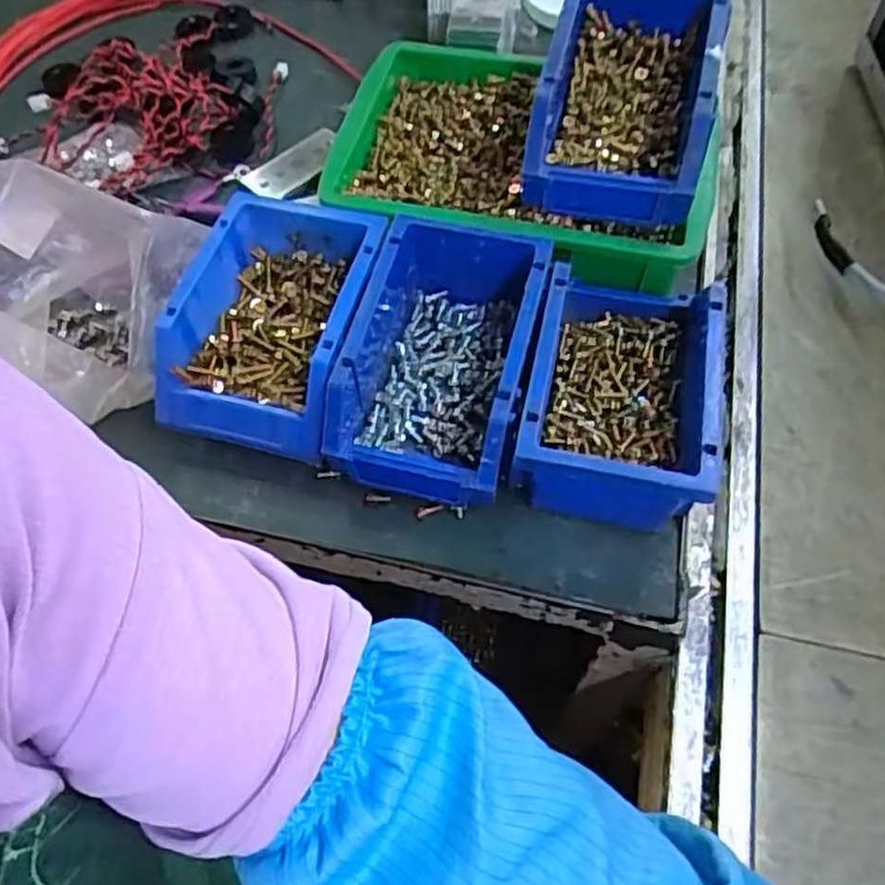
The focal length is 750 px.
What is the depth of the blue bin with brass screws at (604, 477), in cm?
44.5
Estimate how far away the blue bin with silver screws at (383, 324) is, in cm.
46.0
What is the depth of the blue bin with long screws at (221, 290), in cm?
47.5
